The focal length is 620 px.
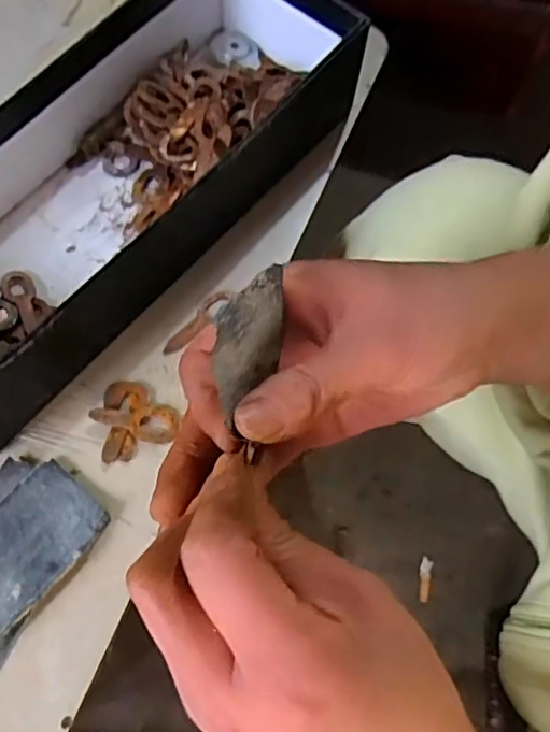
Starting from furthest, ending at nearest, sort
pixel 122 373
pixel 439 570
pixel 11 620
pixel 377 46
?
pixel 439 570, pixel 377 46, pixel 122 373, pixel 11 620

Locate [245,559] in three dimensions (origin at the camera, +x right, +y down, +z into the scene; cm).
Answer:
(-0.8, 5.1, 15.8)

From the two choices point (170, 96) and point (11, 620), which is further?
point (170, 96)

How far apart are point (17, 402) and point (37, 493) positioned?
53mm

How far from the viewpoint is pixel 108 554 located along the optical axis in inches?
12.83

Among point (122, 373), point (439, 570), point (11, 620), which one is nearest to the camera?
point (11, 620)

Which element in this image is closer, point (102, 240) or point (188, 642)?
point (188, 642)

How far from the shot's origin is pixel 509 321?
24.8cm

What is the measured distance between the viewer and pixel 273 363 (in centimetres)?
23.6

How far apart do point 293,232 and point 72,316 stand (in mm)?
164

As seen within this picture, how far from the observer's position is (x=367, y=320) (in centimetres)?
21.8

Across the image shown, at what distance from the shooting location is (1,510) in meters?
0.327

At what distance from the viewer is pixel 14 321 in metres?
0.370

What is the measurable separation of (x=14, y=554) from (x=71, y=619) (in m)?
0.048

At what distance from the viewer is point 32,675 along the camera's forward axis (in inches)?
11.52

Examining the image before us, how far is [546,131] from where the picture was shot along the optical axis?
3.468ft

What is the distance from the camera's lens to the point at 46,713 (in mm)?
286

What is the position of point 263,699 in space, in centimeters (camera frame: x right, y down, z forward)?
(-0.3, 8.8, 15.3)

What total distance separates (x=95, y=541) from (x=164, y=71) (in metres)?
0.312

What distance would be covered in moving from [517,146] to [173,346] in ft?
2.857

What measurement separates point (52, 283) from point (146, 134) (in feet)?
0.377

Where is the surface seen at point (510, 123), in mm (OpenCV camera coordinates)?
(349, -354, 1053)

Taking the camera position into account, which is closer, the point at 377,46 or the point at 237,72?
the point at 237,72
